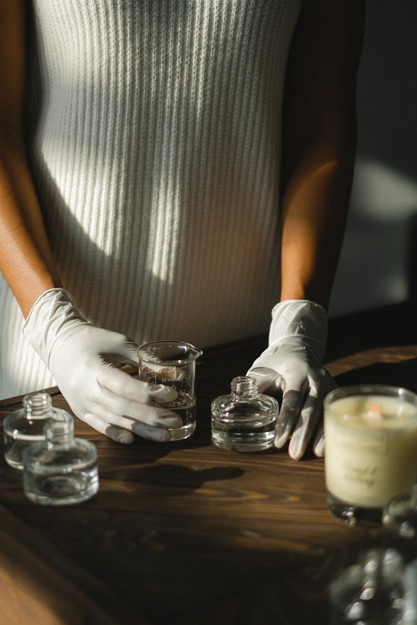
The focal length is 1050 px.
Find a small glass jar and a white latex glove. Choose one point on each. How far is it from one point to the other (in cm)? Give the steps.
Small glass jar: pixel (60, 466), depth ≈ 88.9 cm
White latex glove: pixel (296, 373), depth ≈ 106.8 cm
Difference in the image plane ≈ 22.6 cm
Depth difference = 106.8 - 88.9 = 17.9 cm
Straight-line distance = √(difference in the image plane² + depth difference²) = √(22.6² + 17.9²) = 28.8 cm
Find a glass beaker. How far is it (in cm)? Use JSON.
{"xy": [172, 375], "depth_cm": 103.0}
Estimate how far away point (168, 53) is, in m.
1.269
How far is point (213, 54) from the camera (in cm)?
128.8
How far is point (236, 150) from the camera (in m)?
1.360
